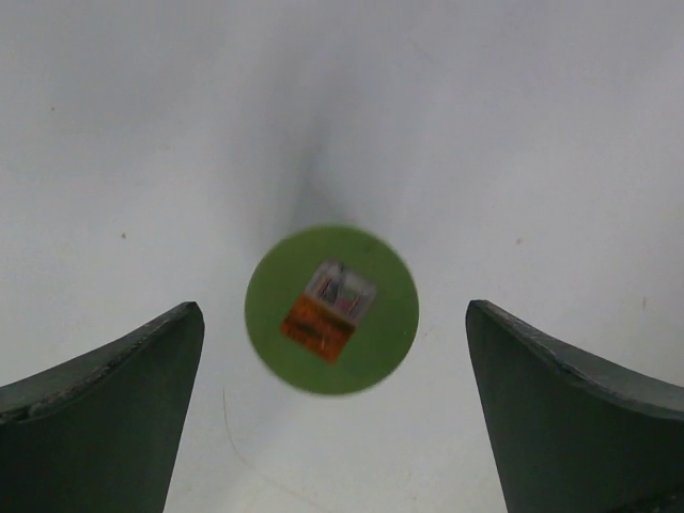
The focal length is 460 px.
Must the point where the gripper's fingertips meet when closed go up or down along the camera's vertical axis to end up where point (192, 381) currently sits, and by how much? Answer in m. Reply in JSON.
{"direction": "down", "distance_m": 0.019}

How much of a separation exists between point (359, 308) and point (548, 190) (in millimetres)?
155

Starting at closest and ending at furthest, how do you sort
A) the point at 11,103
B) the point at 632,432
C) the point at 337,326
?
the point at 632,432, the point at 337,326, the point at 11,103

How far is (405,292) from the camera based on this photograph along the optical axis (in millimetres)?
129

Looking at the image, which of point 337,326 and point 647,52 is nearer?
point 337,326

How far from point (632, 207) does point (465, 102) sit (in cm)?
10.3

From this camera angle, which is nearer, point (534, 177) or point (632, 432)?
point (632, 432)

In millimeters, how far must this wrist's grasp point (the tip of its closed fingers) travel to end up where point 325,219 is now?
90

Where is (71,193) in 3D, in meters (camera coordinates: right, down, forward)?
(-0.134, -0.031, 0.225)

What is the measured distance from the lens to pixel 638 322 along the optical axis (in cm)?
24.2

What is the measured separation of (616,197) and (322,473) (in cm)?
21.0

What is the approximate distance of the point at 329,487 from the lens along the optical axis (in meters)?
0.24

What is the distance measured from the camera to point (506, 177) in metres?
0.23

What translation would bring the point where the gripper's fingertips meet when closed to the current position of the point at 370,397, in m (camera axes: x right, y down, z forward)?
(0.017, 0.053, 0.088)

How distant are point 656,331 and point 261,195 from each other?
0.22 metres

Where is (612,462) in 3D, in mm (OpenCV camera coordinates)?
(41, 31, 70)

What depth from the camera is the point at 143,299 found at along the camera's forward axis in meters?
0.23

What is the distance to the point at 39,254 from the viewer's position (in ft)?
0.74

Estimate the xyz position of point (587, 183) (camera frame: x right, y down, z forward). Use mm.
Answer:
(126, -38, 237)

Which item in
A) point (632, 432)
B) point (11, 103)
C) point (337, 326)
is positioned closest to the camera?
point (632, 432)

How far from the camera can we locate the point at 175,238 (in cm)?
22.9

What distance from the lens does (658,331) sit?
0.24 metres

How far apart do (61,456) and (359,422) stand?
0.594 ft

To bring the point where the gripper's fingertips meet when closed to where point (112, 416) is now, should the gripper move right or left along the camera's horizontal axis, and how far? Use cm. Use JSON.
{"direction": "left", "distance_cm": 4.3}

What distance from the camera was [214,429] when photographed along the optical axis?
0.23 metres

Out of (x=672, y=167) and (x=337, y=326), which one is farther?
(x=672, y=167)

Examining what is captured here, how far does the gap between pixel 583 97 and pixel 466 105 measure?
61 millimetres
